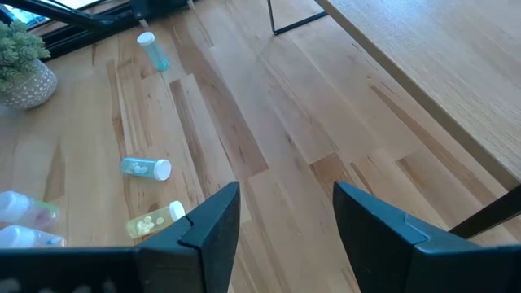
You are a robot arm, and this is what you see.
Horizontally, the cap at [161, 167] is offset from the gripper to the left.
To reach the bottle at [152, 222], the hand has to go left.
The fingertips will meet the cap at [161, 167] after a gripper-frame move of 14.4 centimeters left, 8.7 centimeters down and 20.9 centimeters forward.
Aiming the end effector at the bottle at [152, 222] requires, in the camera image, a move down.
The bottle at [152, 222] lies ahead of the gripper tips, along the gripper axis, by 16.3 centimeters.
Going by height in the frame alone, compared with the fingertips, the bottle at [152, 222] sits lower.
